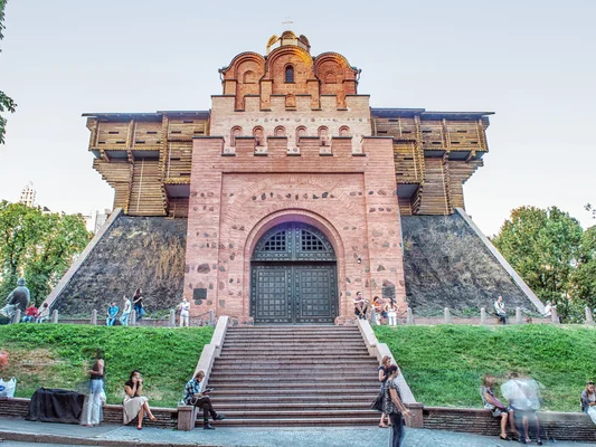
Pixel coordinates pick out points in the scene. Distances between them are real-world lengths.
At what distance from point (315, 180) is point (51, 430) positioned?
1482 centimetres

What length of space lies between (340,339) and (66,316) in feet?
42.5

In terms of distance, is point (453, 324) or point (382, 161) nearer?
point (453, 324)

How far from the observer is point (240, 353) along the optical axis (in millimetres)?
14219

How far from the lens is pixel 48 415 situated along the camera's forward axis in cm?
1023

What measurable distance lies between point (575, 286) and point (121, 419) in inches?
1274

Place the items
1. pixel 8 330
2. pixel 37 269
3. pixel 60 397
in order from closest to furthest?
1. pixel 60 397
2. pixel 8 330
3. pixel 37 269

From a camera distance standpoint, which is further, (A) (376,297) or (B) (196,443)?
(A) (376,297)

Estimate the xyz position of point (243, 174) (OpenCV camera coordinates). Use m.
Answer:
(-2.49, -2.21, 21.47)

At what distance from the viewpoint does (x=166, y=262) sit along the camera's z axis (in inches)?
988

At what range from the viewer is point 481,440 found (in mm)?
9333

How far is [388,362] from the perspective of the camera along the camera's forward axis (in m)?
11.0

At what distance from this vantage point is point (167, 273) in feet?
80.2

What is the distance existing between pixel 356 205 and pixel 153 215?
13428 mm

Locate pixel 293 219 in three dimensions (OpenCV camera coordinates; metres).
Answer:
(-0.21, -0.18, 21.36)

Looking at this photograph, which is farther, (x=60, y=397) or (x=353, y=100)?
(x=353, y=100)

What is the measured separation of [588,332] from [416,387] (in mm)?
8097

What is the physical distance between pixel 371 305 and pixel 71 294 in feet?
47.1

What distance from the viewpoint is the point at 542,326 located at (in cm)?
1701

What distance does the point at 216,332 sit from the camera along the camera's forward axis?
15.1m

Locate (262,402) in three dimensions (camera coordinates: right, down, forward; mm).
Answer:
(-874, 4371, 11548)

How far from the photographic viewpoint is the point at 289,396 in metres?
11.9

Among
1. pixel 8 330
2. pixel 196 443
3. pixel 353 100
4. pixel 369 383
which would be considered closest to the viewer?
pixel 196 443
